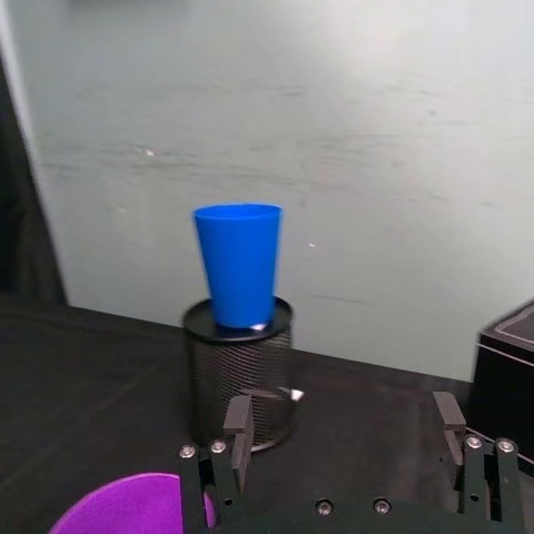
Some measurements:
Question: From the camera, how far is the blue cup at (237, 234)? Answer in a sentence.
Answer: From the lens, the blue cup at (237, 234) is about 28.7 cm away.

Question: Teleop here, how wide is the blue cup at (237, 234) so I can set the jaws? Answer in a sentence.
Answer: The true width of the blue cup at (237, 234) is 4.9 cm.

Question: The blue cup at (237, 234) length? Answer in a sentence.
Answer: The span of the blue cup at (237, 234) along its longest direction is 9.6 cm.

